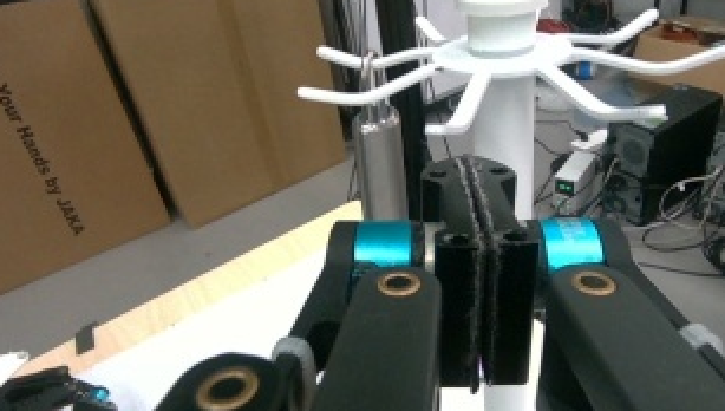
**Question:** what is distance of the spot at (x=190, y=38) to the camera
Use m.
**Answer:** 1.815 m.

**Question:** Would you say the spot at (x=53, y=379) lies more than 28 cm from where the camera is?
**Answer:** Yes.

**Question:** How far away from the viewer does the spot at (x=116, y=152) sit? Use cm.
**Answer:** 194.7 cm.

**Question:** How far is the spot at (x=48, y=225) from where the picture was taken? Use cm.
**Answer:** 191.7 cm.

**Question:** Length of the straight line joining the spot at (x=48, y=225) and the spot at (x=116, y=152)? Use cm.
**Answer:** 34.0 cm.

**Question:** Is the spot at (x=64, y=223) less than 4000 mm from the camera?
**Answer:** Yes.

